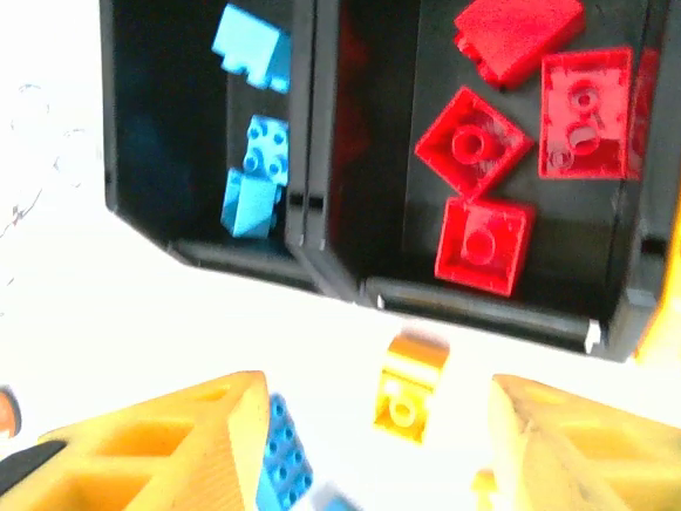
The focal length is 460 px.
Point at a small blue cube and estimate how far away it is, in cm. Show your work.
Pixel: (251, 197)
Edge pixels: (245, 237), (254, 177)
Span in the image = sqrt((254 - 245)**2 + (237 - 177)**2) = 61 px
True span ~ 3.3 cm
Depth = focal length * true span / span in the image = 460 * 3.3 / 61 = 24.9 cm
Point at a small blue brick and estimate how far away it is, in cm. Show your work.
Pixel: (256, 50)
Edge pixels: (244, 73), (269, 24)
Span in the image = sqrt((269 - 244)**2 + (73 - 24)**2) = 55 px
True span ~ 2.4 cm
Depth = focal length * true span / span in the image = 460 * 2.4 / 55 = 20.1 cm
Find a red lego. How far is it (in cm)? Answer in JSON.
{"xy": [528, 15], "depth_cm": 17.5}
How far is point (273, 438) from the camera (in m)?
0.280
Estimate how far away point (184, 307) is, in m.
0.326
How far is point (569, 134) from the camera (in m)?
0.184
